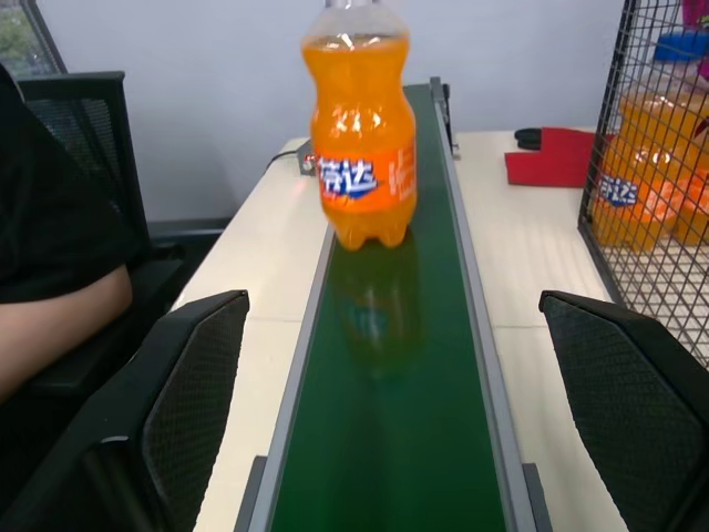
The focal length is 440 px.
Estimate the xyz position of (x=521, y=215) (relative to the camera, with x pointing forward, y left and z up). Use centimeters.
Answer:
(44.1, -16.7, 5.2)

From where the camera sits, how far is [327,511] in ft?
0.500

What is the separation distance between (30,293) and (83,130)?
1.323 ft

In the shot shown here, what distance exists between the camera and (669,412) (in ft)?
0.203

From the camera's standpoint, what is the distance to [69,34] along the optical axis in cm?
86.0

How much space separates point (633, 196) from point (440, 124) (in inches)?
8.02

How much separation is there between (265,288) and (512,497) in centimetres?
31.0

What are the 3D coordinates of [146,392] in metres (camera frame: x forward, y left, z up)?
(0.060, 0.029, -0.017)

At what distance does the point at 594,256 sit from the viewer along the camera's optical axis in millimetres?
372

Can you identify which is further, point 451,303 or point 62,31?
point 62,31

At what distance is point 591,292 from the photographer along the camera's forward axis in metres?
0.341

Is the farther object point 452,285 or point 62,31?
point 62,31

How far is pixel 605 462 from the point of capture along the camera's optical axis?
77 mm

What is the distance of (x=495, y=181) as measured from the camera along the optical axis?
0.507m

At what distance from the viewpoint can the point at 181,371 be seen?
6.6 centimetres

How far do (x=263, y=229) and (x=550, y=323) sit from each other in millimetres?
442

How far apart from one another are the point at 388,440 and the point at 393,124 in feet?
0.565

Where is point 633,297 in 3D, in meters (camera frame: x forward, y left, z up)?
(0.330, -0.211, -0.023)

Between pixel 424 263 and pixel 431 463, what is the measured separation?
0.420ft

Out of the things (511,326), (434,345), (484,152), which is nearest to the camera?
(434,345)

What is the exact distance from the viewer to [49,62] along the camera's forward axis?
2.932 ft

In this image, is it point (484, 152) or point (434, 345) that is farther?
point (484, 152)

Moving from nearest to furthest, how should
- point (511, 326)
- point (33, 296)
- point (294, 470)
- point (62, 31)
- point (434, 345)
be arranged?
point (294, 470) → point (434, 345) → point (511, 326) → point (33, 296) → point (62, 31)
